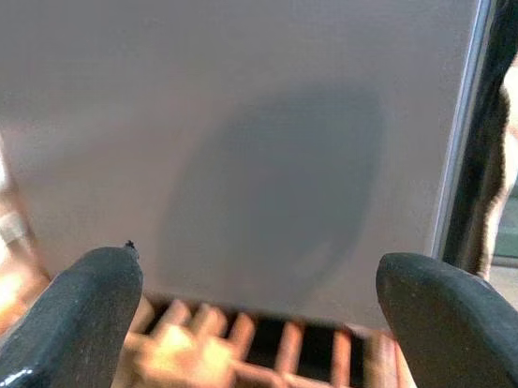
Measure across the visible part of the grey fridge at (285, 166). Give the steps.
True size ≈ 37.0 cm
Opposite edges: (12, 166), (445, 166)
Apparent size = 445 - 12 = 433 px
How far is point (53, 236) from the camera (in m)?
0.394
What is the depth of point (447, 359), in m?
0.072
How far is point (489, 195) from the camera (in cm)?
25.3
